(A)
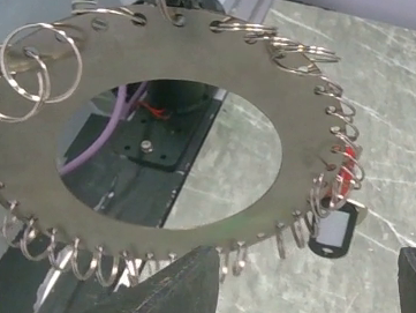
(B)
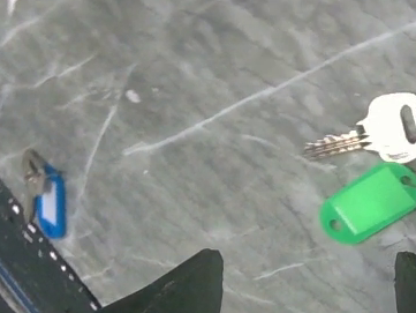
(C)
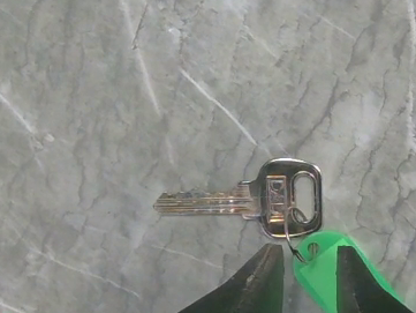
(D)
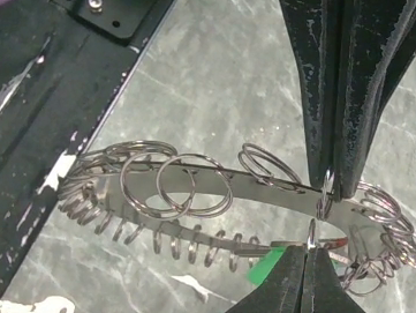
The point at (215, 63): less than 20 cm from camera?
no
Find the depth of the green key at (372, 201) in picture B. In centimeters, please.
18.6 cm
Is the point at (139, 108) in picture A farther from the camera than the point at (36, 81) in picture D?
yes
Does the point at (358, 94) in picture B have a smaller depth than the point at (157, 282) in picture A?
no
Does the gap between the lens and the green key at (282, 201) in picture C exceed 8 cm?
yes
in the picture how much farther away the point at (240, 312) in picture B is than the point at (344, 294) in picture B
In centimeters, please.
4.4 cm
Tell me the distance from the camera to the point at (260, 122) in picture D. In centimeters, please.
46.0 cm
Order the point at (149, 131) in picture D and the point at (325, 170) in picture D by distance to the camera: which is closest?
the point at (325, 170) in picture D
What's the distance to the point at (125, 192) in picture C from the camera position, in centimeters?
17.0 cm
